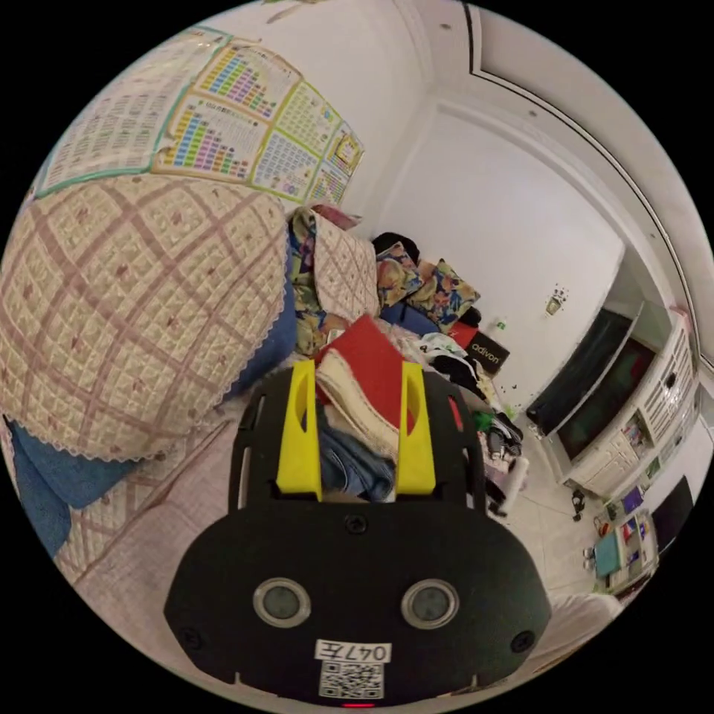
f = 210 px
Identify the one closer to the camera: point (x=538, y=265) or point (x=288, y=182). Point (x=288, y=182)
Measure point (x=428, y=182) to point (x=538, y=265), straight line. 1.42 metres
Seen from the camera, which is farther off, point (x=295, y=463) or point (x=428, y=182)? Point (x=428, y=182)
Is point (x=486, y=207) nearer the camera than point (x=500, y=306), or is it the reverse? Point (x=486, y=207)
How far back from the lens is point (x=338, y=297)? 1.23 metres
